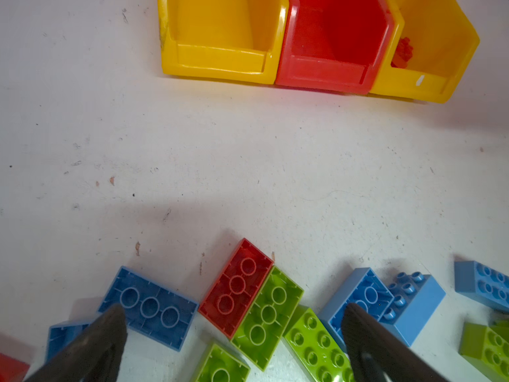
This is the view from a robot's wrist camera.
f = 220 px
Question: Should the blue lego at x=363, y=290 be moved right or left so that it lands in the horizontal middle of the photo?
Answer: left

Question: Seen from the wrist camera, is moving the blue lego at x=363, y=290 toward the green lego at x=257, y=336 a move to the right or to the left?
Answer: left

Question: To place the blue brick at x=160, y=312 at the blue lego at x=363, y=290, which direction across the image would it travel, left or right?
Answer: right

